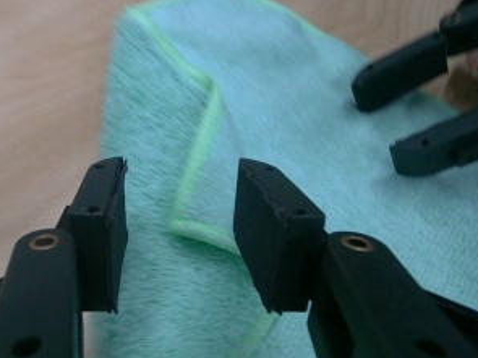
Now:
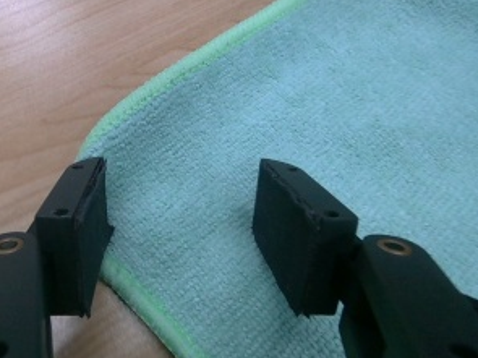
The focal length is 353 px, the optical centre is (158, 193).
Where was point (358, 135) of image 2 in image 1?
hidden
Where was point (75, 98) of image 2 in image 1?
out of view
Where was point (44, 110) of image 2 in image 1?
out of view
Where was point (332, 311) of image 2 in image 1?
on the gripper
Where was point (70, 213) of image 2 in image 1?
on the gripper
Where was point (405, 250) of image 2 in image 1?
on the gripper
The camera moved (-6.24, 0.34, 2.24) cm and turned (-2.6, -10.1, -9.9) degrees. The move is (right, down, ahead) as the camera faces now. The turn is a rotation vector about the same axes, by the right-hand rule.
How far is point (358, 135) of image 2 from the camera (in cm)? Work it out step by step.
In image 1: hidden, so can't triangulate
Depth ≈ 11.7 cm
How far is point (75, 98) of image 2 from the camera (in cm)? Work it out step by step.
In image 1: out of view, so can't triangulate
Depth ≈ 13.1 cm
